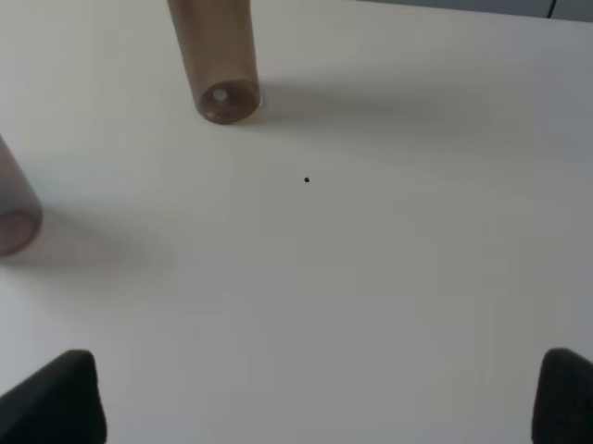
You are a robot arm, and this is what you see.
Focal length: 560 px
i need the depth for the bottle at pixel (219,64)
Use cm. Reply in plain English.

About 45.9 cm.

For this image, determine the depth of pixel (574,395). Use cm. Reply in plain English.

Looks like 10.1 cm.

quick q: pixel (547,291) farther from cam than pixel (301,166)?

No.

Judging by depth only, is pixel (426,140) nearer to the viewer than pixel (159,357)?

No.

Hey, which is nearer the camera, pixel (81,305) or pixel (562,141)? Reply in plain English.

Pixel (81,305) is nearer the lens.

